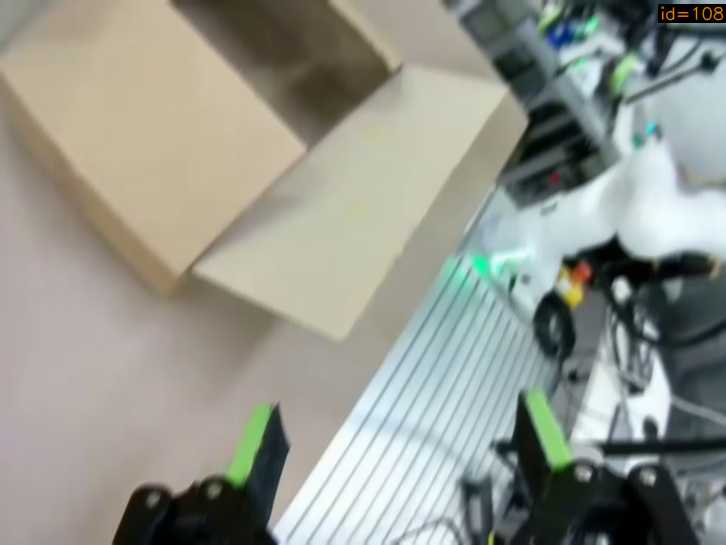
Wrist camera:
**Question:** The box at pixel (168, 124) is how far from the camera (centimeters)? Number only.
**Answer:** 29.0

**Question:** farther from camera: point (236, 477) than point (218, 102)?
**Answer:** No.

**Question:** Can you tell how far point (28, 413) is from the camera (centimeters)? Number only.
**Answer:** 26.1

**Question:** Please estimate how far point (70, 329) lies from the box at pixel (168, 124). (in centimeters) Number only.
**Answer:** 19.2

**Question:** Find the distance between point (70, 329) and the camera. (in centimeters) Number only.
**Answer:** 30.3

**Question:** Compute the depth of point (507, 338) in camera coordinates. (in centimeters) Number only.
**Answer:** 84.4

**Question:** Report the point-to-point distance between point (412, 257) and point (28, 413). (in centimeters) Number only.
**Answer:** 47.6

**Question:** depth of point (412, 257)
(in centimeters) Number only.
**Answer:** 55.8

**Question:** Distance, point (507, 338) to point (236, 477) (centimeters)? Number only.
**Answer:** 82.1

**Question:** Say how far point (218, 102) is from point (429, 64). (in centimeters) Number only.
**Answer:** 51.9

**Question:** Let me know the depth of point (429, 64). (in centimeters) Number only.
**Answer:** 70.2

